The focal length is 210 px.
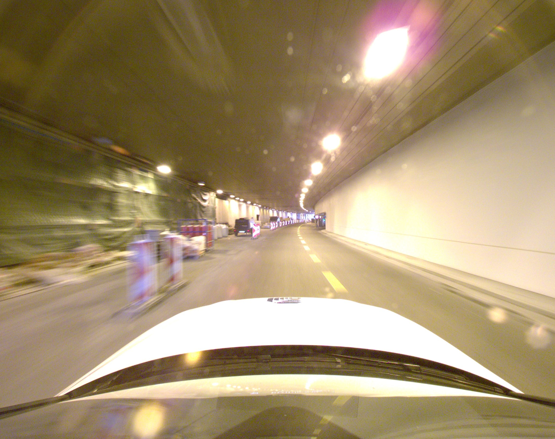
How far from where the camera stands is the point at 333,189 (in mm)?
20313

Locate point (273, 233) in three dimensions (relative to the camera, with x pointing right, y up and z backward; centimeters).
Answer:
(-86, -166, -2372)

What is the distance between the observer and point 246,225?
19268 mm

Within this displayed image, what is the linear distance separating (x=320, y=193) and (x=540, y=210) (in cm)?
2068

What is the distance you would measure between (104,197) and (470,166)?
40.1 ft

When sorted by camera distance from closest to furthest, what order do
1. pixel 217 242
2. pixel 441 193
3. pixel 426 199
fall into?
1. pixel 441 193
2. pixel 426 199
3. pixel 217 242

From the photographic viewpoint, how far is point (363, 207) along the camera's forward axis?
1222 cm

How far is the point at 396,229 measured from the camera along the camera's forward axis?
28.3 feet

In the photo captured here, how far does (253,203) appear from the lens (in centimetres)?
3797

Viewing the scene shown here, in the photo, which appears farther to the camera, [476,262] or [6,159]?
[6,159]

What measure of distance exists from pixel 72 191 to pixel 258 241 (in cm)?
985

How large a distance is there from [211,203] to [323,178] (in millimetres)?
10862

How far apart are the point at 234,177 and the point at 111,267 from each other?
28.7 feet

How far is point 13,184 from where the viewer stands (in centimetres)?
549

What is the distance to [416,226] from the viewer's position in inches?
285

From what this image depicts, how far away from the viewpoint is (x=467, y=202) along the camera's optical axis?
521cm

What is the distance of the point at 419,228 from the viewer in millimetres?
7135

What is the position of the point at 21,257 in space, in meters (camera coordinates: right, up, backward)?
(-6.77, -1.02, -5.41)

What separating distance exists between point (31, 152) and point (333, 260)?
9.80 meters

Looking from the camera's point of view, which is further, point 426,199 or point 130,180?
point 130,180

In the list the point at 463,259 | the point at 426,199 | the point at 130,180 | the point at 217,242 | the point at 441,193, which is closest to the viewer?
the point at 463,259

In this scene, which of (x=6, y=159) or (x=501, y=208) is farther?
(x=6, y=159)

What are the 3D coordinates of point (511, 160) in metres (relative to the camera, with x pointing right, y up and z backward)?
(4.63, 1.15, -4.18)
